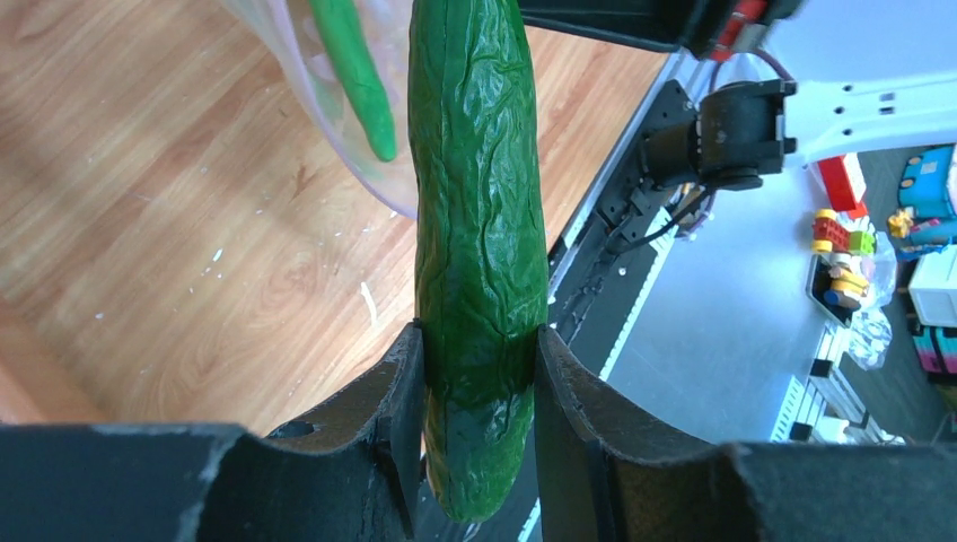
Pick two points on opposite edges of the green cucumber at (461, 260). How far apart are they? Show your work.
Real size ≈ 3.5 cm
Edge pixels: (416, 262), (546, 257)
Size in pixels = sqrt((546 - 416)^2 + (262 - 257)^2) = 130 px
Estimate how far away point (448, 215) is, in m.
0.120
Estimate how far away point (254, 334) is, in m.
0.324
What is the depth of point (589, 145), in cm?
49.1
